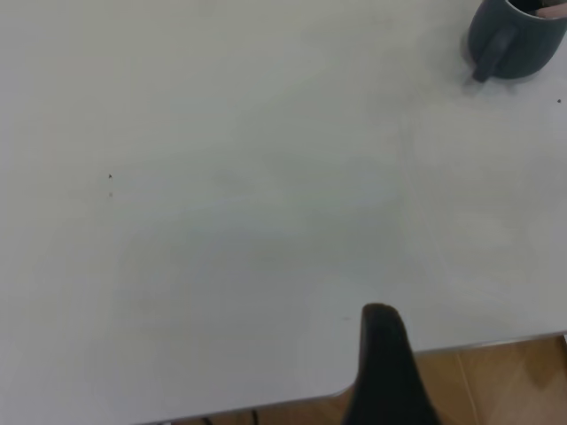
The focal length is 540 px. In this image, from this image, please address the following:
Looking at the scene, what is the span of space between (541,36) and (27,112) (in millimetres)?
512

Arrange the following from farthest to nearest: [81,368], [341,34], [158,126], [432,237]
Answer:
[341,34]
[158,126]
[432,237]
[81,368]

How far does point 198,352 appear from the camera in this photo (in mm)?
463

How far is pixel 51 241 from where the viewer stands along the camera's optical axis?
1.662 ft

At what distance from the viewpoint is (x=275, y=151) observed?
0.553 metres

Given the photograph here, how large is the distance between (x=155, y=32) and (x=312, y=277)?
34.2 centimetres

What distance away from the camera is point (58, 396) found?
44.7 cm

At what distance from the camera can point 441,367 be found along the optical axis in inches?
58.66

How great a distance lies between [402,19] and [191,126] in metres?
0.277

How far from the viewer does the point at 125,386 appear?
451 millimetres

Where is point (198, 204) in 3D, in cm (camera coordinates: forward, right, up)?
(52.5, -8.8, 1.4)

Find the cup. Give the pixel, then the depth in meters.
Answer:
[524,39], 0.511 meters

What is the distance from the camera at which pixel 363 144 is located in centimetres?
55.7

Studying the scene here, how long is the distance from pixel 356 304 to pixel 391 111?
218 millimetres

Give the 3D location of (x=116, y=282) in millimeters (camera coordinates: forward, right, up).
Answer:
(490, -155, -57)

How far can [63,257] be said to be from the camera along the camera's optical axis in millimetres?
500

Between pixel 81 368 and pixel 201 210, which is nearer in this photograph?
pixel 81 368

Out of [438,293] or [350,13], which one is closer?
[438,293]
